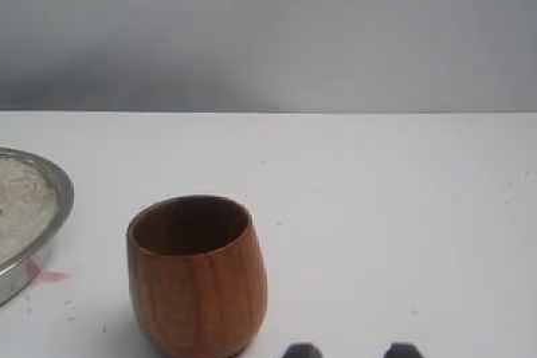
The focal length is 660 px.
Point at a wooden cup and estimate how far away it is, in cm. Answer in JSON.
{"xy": [196, 260], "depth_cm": 33.9}
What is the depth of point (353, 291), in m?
0.441
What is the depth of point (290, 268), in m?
0.463
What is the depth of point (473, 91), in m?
0.697
